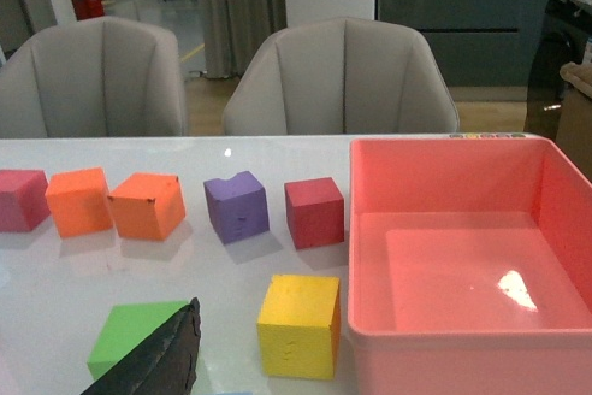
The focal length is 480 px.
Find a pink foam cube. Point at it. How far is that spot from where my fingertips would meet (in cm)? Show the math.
Where the fingertips would meet: pixel (377, 311), depth ≈ 10.0 cm
Pink foam cube: pixel (313, 200), depth ≈ 55.1 cm
Forward = object depth - fingertip depth = 55.1 - 10.0 = 45.1 cm
Right of the fingertips ≈ -3.9 cm
Down from the fingertips ≈ -2.6 cm
Distance = sqrt(forward^2 + right^2 + down^2) = sqrt(45.1^2 + (-3.9)^2 + (-2.6)^2) = 45.3 cm
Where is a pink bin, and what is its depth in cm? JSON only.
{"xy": [487, 251], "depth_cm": 55.8}
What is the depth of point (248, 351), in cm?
43.7
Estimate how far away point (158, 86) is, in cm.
100.9
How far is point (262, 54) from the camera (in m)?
1.038
